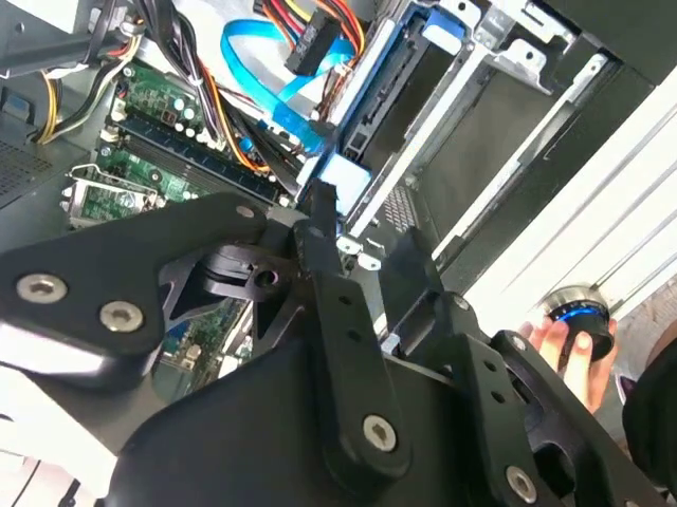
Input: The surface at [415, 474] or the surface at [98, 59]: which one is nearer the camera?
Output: The surface at [415, 474].
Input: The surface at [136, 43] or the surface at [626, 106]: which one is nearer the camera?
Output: The surface at [626, 106].
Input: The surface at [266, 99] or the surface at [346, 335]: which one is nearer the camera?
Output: The surface at [346, 335].
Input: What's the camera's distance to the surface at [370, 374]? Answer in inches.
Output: Approximately 2.9 inches.
